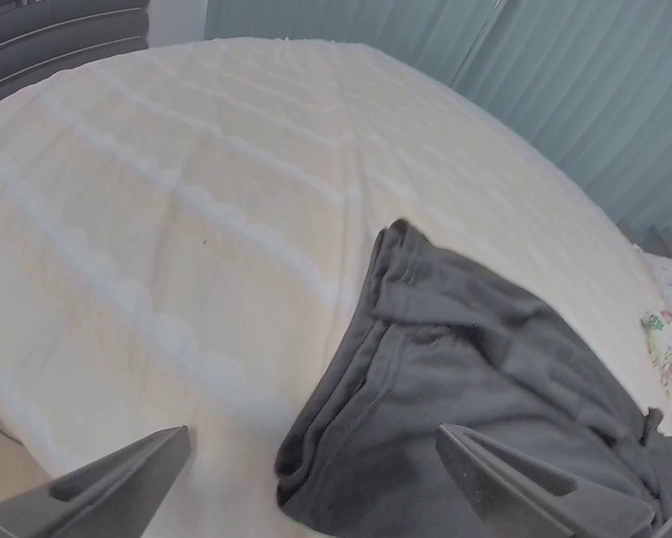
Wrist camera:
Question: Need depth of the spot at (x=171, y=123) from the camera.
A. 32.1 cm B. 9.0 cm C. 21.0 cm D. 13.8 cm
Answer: C.

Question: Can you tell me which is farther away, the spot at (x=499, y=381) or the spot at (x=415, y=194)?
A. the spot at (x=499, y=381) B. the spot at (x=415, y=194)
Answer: B.

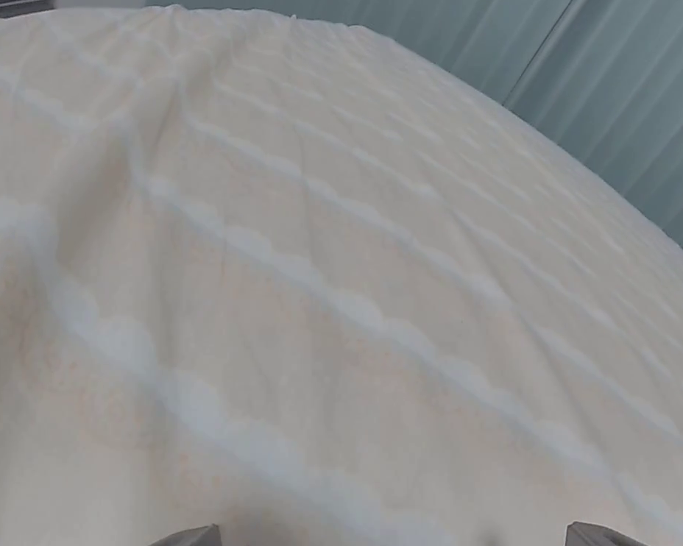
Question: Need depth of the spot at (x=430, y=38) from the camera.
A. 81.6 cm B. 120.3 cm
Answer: B.

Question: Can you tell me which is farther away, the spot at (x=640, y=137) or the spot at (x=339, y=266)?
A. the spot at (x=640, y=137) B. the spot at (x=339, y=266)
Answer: A.

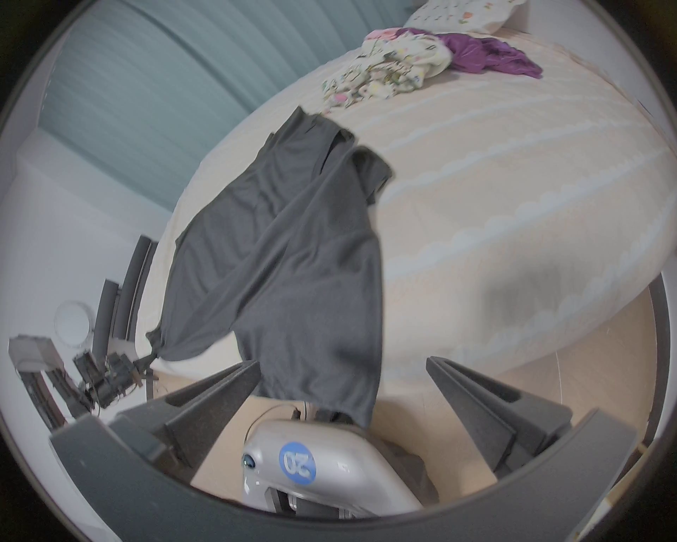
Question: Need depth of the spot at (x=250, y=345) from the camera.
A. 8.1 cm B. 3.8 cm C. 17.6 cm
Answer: C.

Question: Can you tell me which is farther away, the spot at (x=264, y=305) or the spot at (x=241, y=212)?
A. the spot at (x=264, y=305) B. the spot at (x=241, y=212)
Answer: B.

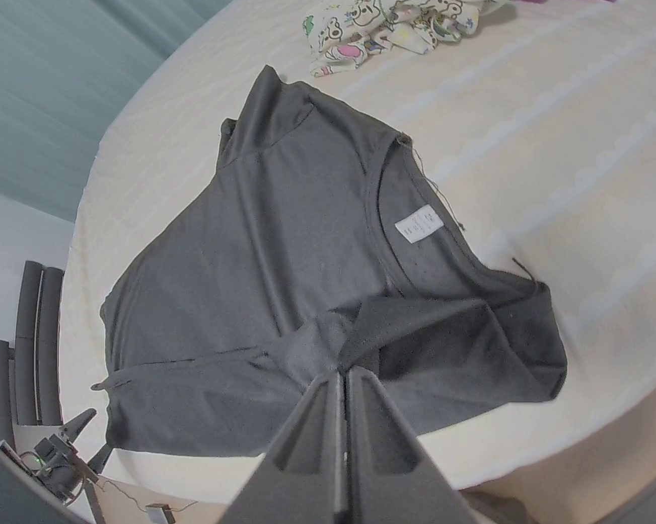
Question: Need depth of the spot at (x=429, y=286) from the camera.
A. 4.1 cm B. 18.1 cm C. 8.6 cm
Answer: B.

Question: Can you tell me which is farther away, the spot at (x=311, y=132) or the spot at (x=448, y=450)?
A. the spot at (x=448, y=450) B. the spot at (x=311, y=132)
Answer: B.

